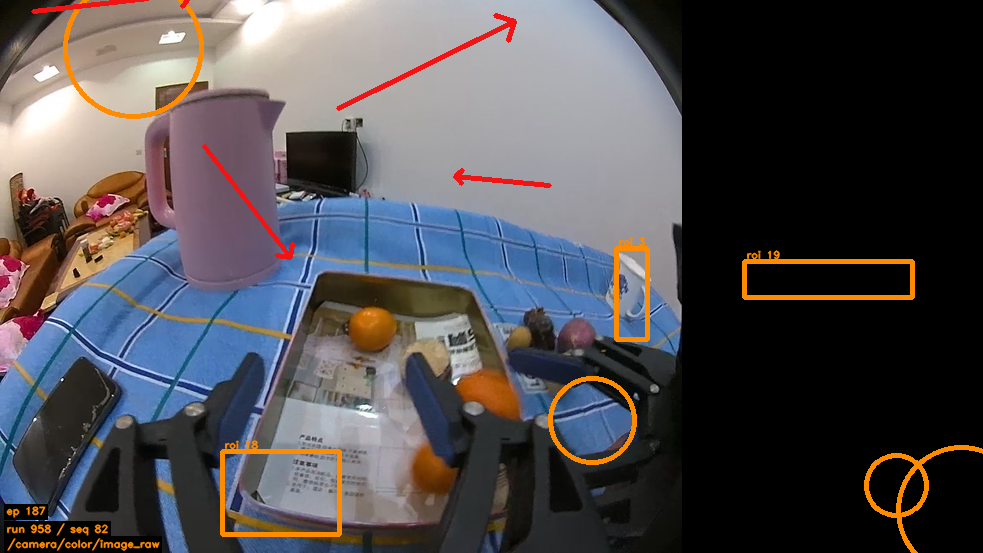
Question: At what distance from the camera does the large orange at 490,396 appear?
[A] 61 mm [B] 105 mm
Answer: B

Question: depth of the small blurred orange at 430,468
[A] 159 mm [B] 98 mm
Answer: B

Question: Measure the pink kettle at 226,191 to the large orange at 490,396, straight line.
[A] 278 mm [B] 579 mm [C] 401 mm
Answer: A

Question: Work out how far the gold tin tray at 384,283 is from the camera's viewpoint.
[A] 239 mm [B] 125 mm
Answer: A

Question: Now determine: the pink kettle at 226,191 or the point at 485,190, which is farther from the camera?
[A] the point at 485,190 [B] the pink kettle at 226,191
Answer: A

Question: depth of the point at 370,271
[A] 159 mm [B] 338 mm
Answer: B

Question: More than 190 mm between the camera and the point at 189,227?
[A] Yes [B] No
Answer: A

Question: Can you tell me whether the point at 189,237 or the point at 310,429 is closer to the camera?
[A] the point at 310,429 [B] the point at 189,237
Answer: A

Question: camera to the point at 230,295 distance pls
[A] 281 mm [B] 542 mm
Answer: A

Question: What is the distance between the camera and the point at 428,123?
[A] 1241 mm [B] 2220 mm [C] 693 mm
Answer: A

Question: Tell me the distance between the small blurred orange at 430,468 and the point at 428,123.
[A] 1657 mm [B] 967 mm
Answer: A

